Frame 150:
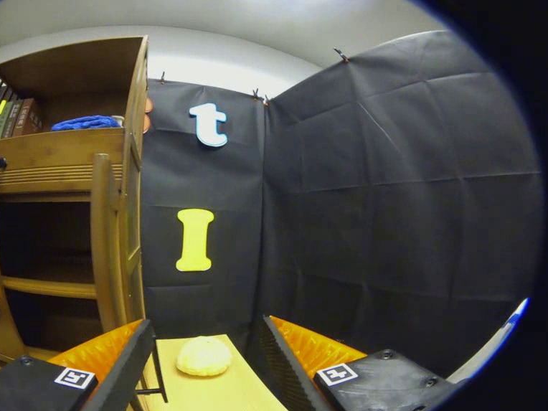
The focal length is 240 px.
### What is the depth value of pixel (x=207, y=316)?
99.1cm

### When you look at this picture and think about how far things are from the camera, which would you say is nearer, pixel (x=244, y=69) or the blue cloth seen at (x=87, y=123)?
The blue cloth seen at (x=87, y=123)

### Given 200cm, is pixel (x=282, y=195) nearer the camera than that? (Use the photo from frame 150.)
Yes

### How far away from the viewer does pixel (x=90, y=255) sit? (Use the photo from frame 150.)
59.7cm

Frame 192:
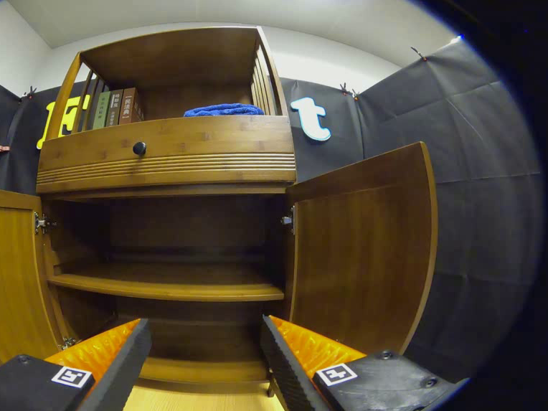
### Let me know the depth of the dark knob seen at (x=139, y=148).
34.1cm

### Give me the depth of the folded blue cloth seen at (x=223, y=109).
49.8cm

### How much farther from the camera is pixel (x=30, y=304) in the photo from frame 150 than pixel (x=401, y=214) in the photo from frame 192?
19.9cm

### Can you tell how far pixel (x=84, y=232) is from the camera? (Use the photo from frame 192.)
49.0cm

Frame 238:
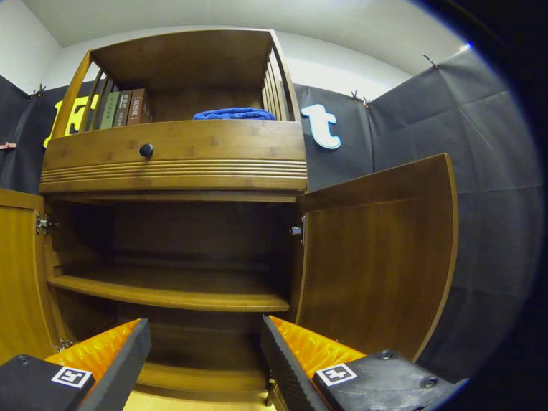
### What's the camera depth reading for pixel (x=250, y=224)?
78.1cm

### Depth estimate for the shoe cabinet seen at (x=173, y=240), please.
70.2cm

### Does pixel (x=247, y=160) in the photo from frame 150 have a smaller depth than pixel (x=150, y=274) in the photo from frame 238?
No

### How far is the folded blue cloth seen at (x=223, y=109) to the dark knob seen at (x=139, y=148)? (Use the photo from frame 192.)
24.4cm

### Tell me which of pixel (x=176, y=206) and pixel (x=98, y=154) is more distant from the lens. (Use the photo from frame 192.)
Pixel (x=176, y=206)

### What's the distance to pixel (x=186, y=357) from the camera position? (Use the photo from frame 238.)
50.0cm

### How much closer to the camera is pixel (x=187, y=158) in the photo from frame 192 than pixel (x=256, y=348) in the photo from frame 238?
24.3cm

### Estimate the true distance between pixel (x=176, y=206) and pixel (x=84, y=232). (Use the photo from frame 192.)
32.6cm

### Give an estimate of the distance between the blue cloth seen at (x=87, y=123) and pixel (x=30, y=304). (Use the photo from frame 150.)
75.0cm

